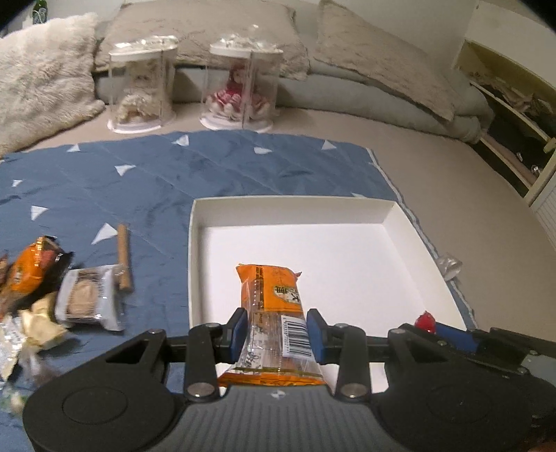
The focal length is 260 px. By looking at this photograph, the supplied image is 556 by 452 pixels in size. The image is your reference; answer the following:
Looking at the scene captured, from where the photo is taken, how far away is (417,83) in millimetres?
782

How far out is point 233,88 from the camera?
1.848 ft

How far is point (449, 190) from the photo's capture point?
2.097ft

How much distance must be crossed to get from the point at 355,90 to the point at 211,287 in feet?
2.850

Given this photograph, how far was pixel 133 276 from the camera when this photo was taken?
0.946ft

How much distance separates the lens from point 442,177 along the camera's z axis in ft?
2.240

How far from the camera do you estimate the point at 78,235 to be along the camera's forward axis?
0.300m

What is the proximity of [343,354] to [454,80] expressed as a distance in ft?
5.108

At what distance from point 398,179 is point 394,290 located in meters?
0.368

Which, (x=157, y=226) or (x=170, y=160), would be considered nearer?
(x=157, y=226)

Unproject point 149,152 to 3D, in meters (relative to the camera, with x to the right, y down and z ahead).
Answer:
(-0.256, -0.201, 0.441)

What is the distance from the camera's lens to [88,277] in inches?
9.69

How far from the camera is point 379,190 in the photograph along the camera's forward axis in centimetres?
50.9

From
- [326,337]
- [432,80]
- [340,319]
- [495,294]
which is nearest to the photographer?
[326,337]

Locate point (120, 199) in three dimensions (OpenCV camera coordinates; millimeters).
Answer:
(-255, -87, 357)

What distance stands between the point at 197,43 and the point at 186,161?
0.480 metres

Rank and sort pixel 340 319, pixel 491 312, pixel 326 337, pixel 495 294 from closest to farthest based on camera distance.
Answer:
pixel 326 337 → pixel 340 319 → pixel 491 312 → pixel 495 294

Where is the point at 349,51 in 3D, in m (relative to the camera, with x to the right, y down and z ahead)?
(0.254, -0.729, 0.697)

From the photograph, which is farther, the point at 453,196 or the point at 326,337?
the point at 453,196

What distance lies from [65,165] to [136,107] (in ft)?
0.769

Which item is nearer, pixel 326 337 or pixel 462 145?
pixel 326 337

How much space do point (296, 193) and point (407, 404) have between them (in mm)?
416

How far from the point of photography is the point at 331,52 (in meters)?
0.697
